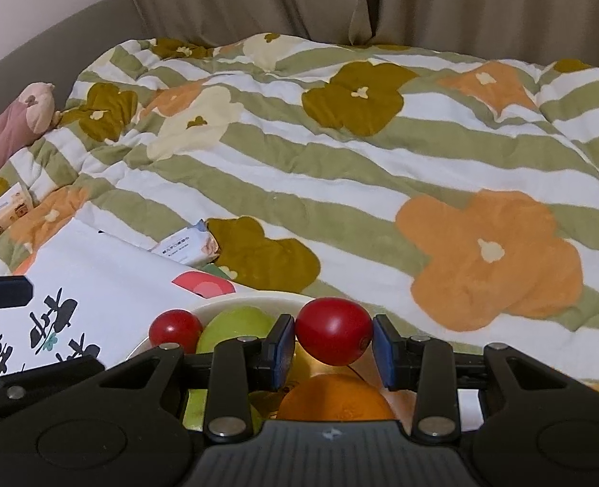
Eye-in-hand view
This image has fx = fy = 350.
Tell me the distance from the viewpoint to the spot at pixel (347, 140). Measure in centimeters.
Approximately 67.2 cm.

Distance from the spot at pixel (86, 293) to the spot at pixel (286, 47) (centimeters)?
Approximately 95.5 cm.

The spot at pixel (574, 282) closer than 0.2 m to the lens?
No.

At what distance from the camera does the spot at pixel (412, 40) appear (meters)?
Approximately 0.949 m.

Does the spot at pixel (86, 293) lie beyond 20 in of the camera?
No.

